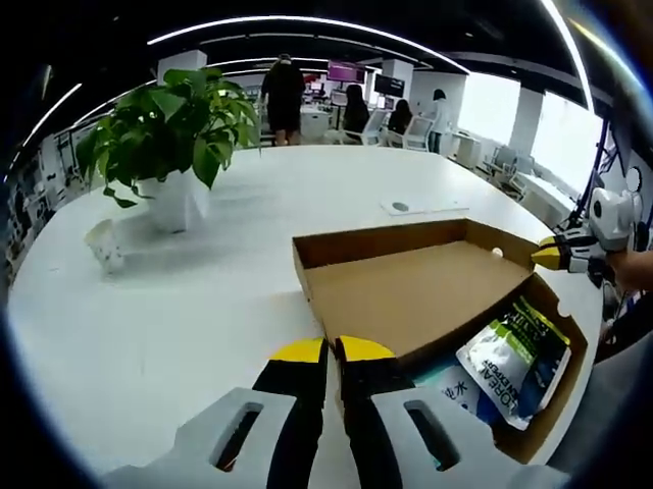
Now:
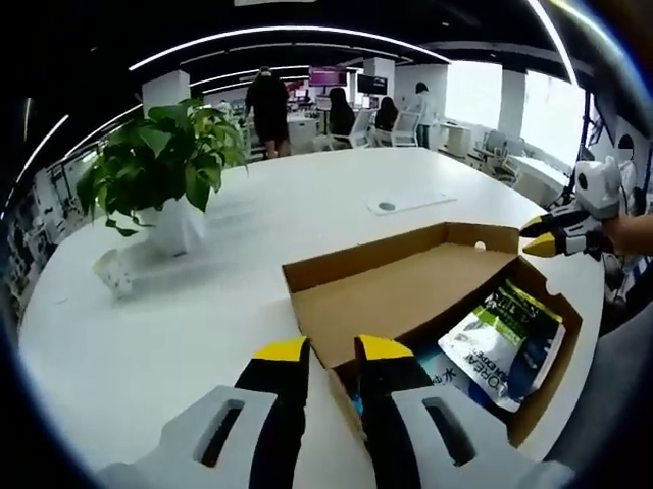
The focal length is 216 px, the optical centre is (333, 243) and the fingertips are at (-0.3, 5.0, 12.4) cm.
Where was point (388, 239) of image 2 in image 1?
[406, 226]
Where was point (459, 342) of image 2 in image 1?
[476, 355]
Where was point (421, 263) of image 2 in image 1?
[439, 258]
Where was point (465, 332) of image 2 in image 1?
[481, 345]
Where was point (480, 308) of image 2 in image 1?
[496, 322]
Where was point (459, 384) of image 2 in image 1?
[468, 397]
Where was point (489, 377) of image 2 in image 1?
[502, 393]
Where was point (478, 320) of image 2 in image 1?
[494, 334]
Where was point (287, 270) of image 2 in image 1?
[298, 243]
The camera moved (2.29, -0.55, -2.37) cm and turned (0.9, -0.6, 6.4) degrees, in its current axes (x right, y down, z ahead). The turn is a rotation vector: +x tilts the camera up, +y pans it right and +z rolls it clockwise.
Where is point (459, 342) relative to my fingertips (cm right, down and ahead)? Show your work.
Same point in image 1: (476, 355)
Lens distortion: too large to triangulate
Depth ≈ 17.2 cm
Right of the camera ≈ 12.6 cm
Down from the camera ≈ 10.0 cm
Offset = (right, down, depth) − fingertips = (12.6, 10.0, 17.2) − (-0.3, 5.0, 12.4) = (12.9, 5.0, 4.8) cm
Between the fingers? no
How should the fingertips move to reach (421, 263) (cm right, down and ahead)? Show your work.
Same point in image 1: (439, 258)
Lens distortion: too large to triangulate
Depth ≈ 29.7 cm
Right of the camera ≈ 12.9 cm
Down from the camera ≈ 3.0 cm
Offset = (right, down, depth) − fingertips = (12.9, 3.0, 29.7) − (-0.3, 5.0, 12.4) = (13.2, -2.0, 17.3) cm
Between the fingers? no
